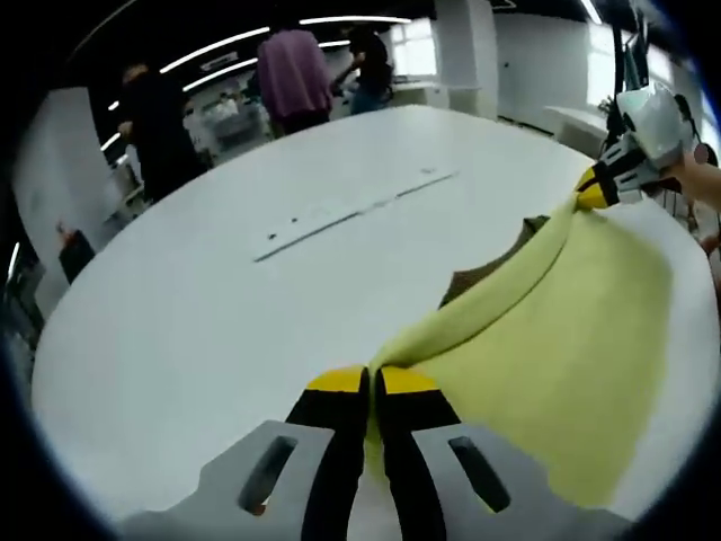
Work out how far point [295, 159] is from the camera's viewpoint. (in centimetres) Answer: 45.2 cm.
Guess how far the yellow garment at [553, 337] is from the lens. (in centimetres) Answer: 11.5 cm.
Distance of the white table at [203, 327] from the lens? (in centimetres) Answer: 17.4 cm.
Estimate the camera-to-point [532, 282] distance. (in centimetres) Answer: 14.8 cm.
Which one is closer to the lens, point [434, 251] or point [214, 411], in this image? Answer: Point [214, 411].
